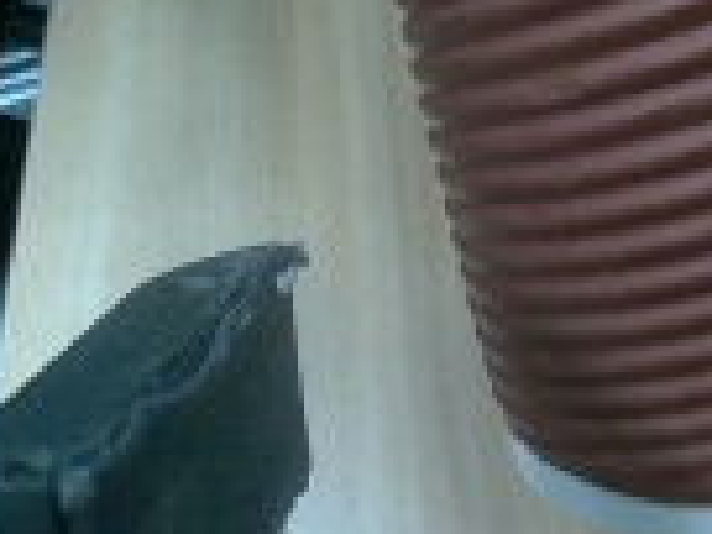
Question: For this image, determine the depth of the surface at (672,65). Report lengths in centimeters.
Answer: 8.3 cm

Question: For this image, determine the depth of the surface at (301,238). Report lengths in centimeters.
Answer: 25.7 cm

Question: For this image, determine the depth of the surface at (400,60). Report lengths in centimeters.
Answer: 27.9 cm

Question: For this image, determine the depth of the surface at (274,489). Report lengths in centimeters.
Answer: 9.1 cm

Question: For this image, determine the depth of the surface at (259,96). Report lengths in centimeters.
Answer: 28.9 cm

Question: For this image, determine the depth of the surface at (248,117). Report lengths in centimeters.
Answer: 28.6 cm

